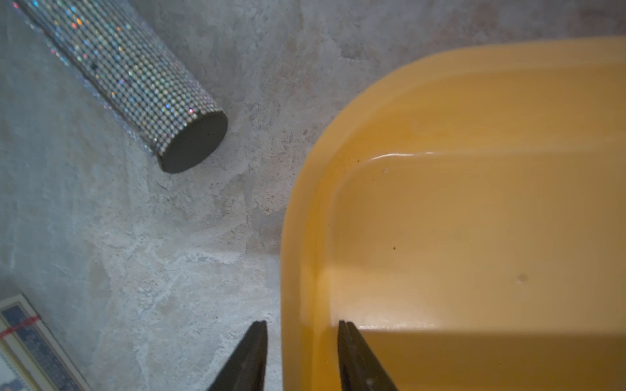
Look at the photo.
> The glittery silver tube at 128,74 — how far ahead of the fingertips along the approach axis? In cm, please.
3.4 centimetres along the approach axis.
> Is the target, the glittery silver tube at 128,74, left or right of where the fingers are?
Left, as far as I can tell.
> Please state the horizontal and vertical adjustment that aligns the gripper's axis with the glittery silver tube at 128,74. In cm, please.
You'd move 6.9 centimetres to the left and 9.1 centimetres up.
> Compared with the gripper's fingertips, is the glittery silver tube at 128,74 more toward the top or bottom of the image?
The glittery silver tube at 128,74 is nearer the top of the image than the gripper's fingertips.
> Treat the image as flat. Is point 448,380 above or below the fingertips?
Point 448,380 appears below the fingertips in the image.
